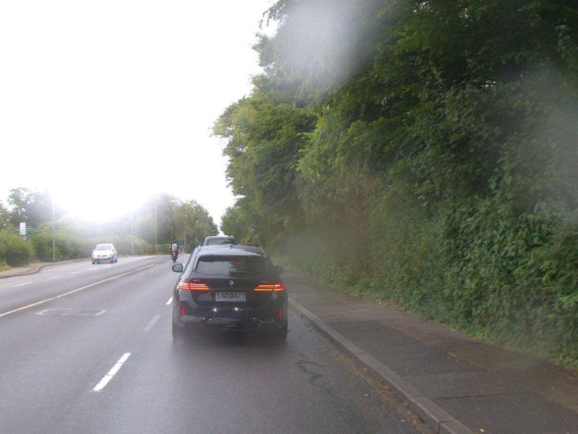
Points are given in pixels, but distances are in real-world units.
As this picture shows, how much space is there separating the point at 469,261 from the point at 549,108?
2.69 meters

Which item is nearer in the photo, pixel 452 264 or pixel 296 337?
pixel 296 337

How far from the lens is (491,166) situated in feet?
37.8

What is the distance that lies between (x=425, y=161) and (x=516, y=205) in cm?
220

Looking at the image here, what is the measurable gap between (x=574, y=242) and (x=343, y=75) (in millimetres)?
7272

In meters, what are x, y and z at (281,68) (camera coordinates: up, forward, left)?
(3.16, 17.57, 0.17)

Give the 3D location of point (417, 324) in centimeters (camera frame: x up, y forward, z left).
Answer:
(-182, 1399, -226)

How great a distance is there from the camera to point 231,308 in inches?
455

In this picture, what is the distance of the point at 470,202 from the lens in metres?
11.8

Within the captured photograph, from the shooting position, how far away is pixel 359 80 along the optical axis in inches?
538

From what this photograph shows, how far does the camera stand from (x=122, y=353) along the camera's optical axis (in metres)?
11.2

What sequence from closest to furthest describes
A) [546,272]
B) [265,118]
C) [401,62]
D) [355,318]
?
[546,272] < [401,62] < [355,318] < [265,118]

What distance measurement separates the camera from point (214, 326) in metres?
11.5

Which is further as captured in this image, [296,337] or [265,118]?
[265,118]

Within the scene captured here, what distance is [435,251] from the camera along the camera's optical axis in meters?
13.9

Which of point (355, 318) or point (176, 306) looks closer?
point (176, 306)

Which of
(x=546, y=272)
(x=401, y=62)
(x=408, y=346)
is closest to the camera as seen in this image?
(x=546, y=272)

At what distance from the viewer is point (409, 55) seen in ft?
44.0

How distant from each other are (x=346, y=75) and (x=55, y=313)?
7.84 meters

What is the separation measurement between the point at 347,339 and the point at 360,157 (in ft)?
13.4

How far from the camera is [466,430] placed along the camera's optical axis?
252 inches

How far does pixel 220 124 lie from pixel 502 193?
165 ft

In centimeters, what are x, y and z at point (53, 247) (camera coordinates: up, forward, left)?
(-281, 7385, 2264)
